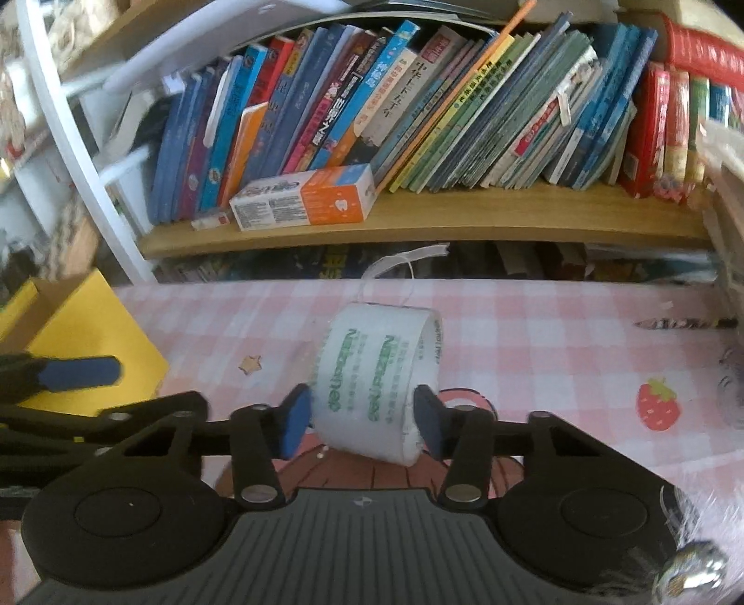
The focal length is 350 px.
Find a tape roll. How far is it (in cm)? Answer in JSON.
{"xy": [378, 352], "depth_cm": 14.8}
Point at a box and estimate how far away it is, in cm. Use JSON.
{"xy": [326, 196], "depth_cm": 31.2}
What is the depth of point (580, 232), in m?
0.254
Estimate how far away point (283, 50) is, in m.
0.266
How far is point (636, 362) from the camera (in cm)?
18.7
